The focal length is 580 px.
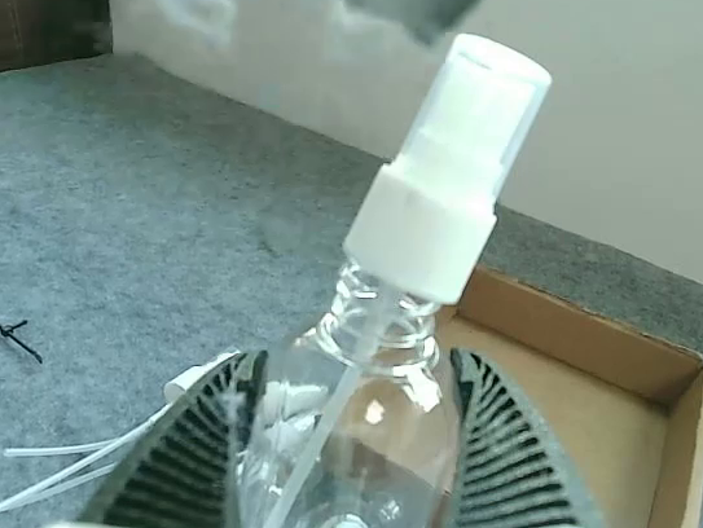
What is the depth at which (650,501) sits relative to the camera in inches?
10.84

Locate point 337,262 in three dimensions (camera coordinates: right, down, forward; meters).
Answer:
(-0.010, -0.001, 0.412)

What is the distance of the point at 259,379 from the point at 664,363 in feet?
0.909

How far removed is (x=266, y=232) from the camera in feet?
1.427

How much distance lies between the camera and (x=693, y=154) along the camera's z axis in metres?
0.404

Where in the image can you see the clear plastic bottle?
(377, 458)

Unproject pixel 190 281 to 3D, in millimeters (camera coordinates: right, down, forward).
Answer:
(-103, 11, 380)

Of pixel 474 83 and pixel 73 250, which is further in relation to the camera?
pixel 73 250

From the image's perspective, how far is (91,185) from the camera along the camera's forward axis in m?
0.464

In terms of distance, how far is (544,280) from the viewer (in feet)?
1.370

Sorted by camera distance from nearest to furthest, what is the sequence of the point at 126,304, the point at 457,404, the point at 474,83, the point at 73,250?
the point at 474,83 → the point at 457,404 → the point at 126,304 → the point at 73,250

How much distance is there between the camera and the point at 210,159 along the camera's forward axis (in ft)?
1.702

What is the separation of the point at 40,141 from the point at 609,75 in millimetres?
466

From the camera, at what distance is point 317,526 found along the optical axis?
0.111 meters

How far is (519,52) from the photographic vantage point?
44.2 centimetres

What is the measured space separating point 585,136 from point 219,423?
41.5 cm

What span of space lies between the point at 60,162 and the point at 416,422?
1.547ft
